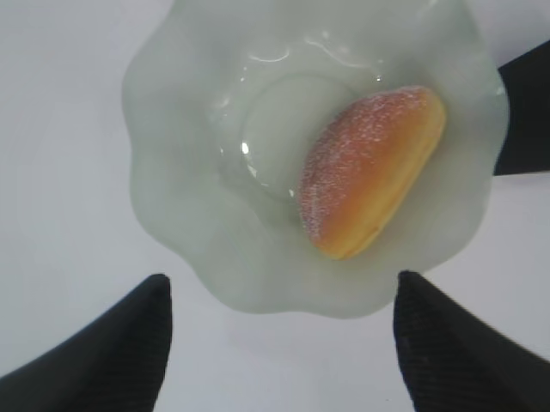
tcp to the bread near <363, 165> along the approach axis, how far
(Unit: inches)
4.7 in
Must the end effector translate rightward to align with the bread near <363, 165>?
yes
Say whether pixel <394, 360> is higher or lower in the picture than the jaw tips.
lower
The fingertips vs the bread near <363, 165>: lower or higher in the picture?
lower
